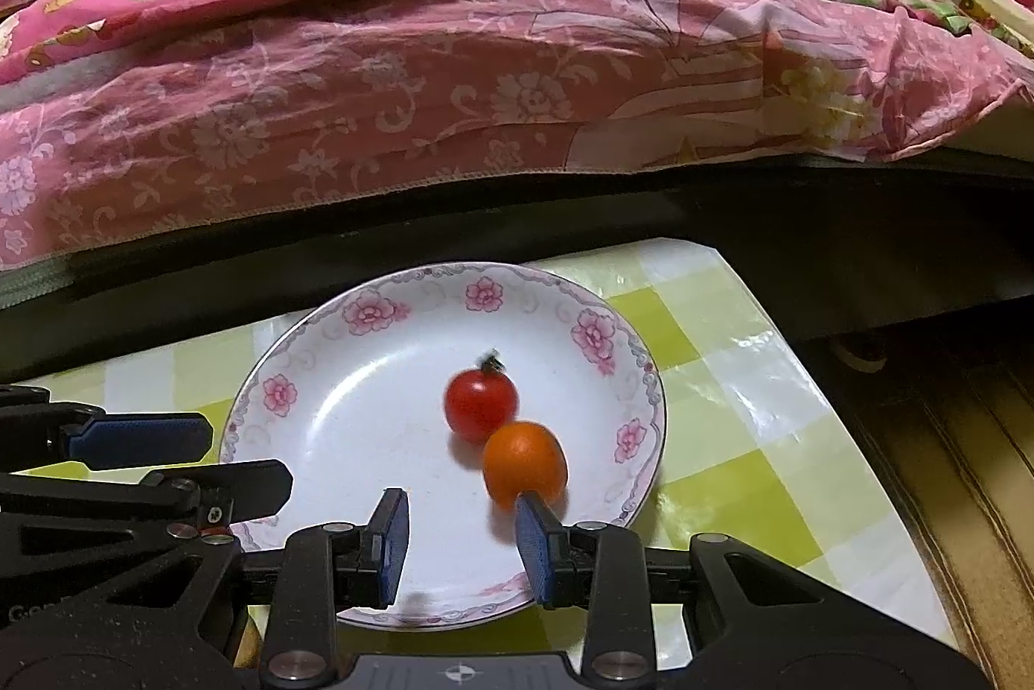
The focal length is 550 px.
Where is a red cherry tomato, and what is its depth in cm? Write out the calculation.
Position in the image: (479, 400)
Opposite edges: (447, 422), (511, 382)
Span in the image = sqrt((511 - 447)**2 + (422 - 382)**2) = 75 px
Actual span ~ 3.1 cm
Depth = focal length * actual span / span in the image = 550 * 3.1 / 75 = 22.7 cm
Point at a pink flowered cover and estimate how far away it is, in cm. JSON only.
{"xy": [160, 110], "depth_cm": 25.6}
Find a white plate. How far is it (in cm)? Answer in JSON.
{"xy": [346, 400], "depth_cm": 26.4}
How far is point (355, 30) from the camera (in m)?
0.25
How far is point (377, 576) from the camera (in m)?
0.10
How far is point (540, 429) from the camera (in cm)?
19.2
